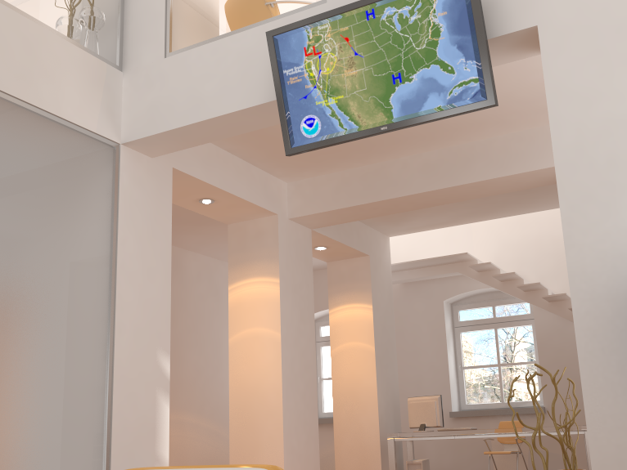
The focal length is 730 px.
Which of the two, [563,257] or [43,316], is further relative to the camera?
[563,257]

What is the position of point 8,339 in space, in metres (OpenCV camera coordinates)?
(-1.85, 0.64, 4.45)

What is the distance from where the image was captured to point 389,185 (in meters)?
7.16

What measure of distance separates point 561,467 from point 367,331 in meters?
3.20

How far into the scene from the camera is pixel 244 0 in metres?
5.31

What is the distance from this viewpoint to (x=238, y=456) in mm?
7102

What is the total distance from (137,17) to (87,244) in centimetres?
191

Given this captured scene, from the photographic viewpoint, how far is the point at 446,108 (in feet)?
13.9

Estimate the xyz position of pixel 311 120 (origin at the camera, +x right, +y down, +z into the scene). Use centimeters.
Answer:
(-1, -73, 463)

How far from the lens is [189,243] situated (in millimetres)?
10050

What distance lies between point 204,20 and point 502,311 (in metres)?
8.55

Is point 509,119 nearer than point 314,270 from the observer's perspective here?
Yes

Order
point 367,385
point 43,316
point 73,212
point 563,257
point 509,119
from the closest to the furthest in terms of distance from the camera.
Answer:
1. point 43,316
2. point 73,212
3. point 509,119
4. point 367,385
5. point 563,257

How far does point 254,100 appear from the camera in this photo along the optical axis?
5.04 metres

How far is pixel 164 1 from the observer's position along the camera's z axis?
5.69m

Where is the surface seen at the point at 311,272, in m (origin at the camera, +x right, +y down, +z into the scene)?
(-0.02, 0.41, 7.93)

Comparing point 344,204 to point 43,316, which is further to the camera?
point 344,204

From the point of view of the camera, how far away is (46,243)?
4834mm

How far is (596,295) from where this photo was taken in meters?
3.65

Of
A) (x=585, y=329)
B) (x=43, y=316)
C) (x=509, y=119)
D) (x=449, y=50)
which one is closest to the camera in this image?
(x=585, y=329)

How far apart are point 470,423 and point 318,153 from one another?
519 centimetres

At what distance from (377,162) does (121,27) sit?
9.01 ft

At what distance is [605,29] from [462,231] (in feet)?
23.1
